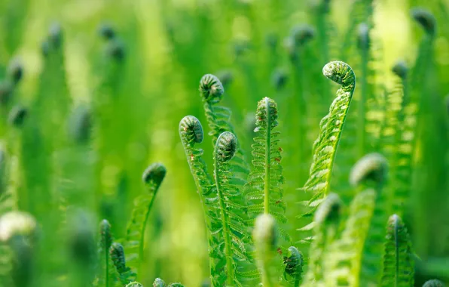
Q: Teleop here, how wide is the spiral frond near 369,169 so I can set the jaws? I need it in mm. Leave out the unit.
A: 41
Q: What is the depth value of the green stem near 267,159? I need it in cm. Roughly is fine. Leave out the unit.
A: 94
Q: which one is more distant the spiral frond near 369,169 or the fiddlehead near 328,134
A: fiddlehead
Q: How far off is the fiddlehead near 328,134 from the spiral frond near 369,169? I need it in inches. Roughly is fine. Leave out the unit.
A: 6
